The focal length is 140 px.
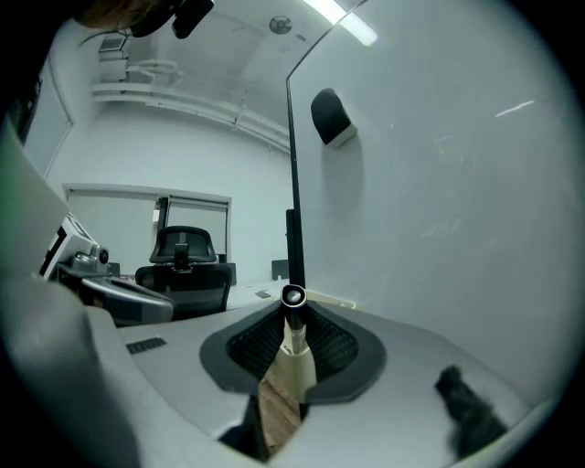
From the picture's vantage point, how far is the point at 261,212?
73.96 inches

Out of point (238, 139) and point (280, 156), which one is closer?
point (238, 139)

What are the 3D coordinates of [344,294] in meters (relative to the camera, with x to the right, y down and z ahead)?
(0.070, 0.087, 0.182)

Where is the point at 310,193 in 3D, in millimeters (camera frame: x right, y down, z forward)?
(29, -76, 250)

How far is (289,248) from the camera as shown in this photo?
11.33 inches

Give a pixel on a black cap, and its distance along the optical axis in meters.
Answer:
[292,295], 0.095 meters

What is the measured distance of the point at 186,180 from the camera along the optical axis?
1.305 meters

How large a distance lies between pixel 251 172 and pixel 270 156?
489 millimetres

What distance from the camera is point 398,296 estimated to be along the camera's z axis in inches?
4.76

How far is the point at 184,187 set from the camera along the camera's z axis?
4.212ft

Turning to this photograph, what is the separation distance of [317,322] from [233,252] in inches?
65.96

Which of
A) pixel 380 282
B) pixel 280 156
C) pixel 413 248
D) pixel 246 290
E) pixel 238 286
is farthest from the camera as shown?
pixel 280 156

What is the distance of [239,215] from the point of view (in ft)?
5.518

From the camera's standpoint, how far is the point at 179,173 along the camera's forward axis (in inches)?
49.22

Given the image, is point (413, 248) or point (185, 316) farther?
point (185, 316)

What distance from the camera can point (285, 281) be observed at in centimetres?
156.3

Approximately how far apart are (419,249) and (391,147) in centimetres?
11.7

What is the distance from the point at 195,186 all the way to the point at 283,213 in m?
1.265
